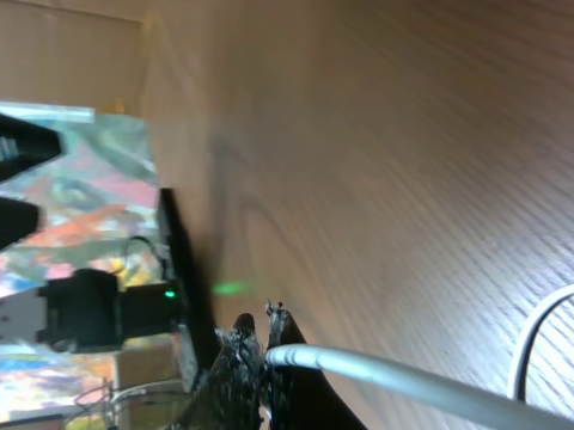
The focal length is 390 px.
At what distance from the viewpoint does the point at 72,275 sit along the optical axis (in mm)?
432

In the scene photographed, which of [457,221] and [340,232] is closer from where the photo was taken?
[457,221]

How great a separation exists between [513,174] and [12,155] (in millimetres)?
252

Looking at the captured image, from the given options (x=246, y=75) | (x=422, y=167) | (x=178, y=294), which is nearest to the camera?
(x=422, y=167)

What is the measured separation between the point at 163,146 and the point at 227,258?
33.3 cm

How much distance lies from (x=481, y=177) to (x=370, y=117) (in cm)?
6.9

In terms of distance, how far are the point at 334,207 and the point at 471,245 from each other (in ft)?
0.289

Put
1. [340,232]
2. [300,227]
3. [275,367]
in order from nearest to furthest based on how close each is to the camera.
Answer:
[275,367]
[340,232]
[300,227]

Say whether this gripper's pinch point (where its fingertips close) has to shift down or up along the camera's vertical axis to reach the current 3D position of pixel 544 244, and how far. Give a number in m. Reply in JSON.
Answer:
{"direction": "up", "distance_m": 0.025}

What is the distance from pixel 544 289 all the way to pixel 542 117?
5.6 cm

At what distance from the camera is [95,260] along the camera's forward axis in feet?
3.742

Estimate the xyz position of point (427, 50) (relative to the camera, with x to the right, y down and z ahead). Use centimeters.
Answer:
(6.0, -7.0, 17.0)

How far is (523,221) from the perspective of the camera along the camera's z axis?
13.8cm

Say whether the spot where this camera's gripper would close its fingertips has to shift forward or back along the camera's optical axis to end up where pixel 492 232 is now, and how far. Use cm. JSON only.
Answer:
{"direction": "forward", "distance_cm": 5.3}

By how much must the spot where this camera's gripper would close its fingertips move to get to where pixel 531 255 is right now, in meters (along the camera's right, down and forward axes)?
(0.090, -0.021, 0.041)

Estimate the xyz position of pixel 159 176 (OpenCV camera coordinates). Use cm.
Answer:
(-22.6, -6.9, 67.1)

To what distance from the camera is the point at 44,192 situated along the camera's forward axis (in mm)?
971

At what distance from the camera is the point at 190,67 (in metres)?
0.485

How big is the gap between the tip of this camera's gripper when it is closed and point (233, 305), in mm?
289

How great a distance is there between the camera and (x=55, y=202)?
3.277 ft

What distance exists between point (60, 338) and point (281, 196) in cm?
29.5

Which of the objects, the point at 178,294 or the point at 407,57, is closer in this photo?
the point at 407,57

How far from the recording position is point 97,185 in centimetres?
103.1

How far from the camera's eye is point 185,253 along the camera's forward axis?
0.516 metres

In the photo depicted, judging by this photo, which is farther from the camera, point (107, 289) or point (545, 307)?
point (107, 289)

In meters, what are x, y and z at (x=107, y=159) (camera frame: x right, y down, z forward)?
(-0.483, -0.149, 1.003)

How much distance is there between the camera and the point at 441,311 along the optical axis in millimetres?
168
